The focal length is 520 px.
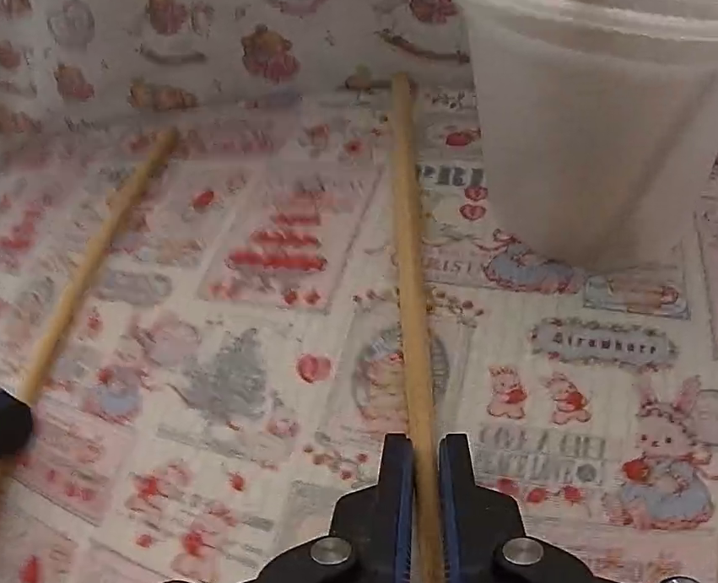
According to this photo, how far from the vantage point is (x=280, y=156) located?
0.23 m

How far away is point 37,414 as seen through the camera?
17.1cm

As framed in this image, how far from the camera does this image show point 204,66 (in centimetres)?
24.6

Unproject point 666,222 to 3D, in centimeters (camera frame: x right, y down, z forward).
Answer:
(9.4, -2.3, 13.9)

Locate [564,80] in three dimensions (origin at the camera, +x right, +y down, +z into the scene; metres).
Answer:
(0.046, -0.050, 0.106)

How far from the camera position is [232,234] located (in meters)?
0.20

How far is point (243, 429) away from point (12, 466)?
10.4 centimetres

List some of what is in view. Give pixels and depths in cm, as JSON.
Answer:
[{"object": "translucent plastic cup", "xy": [602, 84], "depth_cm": 10.1}]

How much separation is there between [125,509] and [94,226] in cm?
14.6

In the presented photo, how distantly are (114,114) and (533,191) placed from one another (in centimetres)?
25.8

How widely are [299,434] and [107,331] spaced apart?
0.315 ft

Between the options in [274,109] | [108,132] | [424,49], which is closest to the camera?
[424,49]

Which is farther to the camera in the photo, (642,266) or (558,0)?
(642,266)

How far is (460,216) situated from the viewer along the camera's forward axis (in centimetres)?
18.2

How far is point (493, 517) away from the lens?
0.09 m

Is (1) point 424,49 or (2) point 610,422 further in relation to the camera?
(1) point 424,49

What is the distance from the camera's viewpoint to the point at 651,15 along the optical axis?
8.0cm

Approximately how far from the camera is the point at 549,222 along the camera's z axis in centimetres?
15.2
